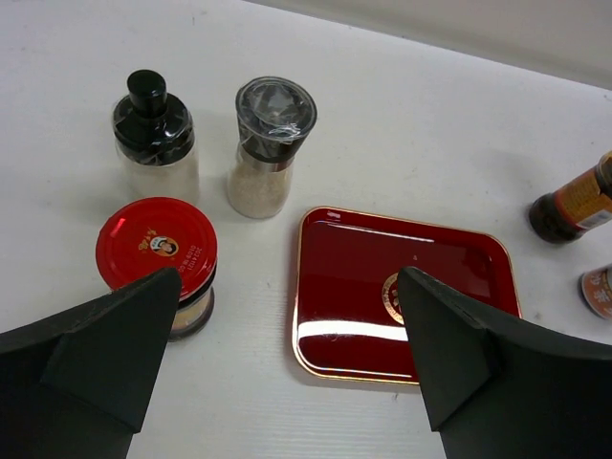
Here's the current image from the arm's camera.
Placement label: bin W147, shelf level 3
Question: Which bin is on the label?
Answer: Bin W147

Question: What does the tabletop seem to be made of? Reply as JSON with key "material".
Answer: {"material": "wood, painted or stained white"}

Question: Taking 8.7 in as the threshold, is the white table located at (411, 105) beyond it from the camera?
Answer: Yes

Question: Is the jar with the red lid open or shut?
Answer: The jar with the red lid is shut.

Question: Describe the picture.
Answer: A gripper's two dark fingers reach over a white table holding a shiny red tray with a gold rim, surrounded by several jars and bottles.

